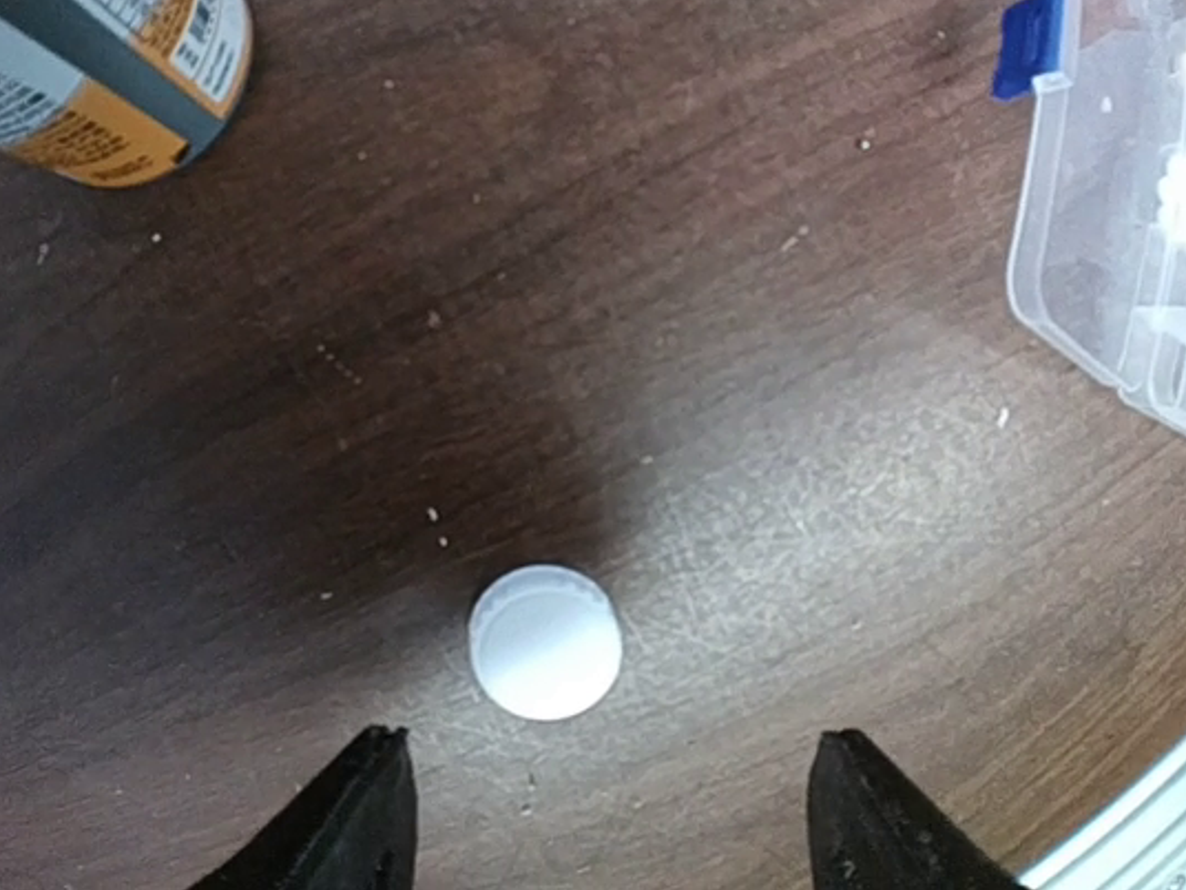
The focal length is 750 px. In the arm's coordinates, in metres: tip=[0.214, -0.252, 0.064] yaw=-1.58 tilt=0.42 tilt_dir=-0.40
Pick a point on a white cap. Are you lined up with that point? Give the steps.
White cap: at (545, 629)
Spot straight below the gripper: (575, 653)
Gap right in the picture ~ -0.006 m
Gap up in the picture ~ 0.005 m
Picture right, in the arm's axes = (cos(yaw), sin(yaw)) = (cos(-1.58), sin(-1.58)) = (-0.009, -1.000)
Picture up, in the arm's axes = (-sin(yaw), cos(yaw)) = (1.000, -0.009)
Move = gap right * picture right + gap up * picture up = -0.006 * (-0.009, -1.000) + 0.005 * (1.000, -0.009) = (0.005, 0.006) m
Target = tip + move = (0.214, -0.252) + (0.005, 0.006) = (0.219, -0.246) m
Distance to move = sqrt(0.005**2 + 0.006**2) = 0.008 m
Lined up (within 0.02 m)? 0.008 < 0.02, so yes
